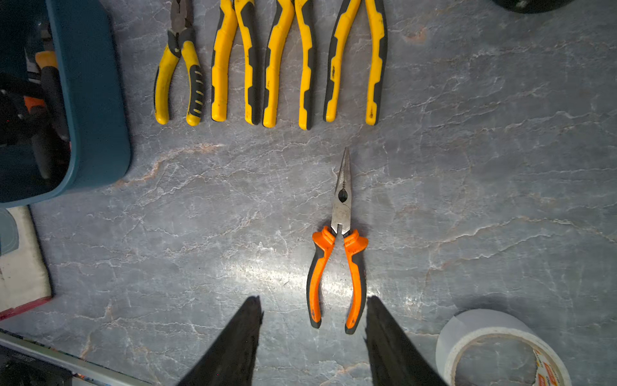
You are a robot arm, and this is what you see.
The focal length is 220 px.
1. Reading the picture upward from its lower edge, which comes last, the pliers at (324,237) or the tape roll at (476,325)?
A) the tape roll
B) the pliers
B)
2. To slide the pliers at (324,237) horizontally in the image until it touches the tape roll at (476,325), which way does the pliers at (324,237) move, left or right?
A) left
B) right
B)
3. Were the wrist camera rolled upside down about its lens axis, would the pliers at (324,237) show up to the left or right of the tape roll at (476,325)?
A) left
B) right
B)
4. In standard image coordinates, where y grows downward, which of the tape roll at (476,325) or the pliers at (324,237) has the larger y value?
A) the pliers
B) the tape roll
B)
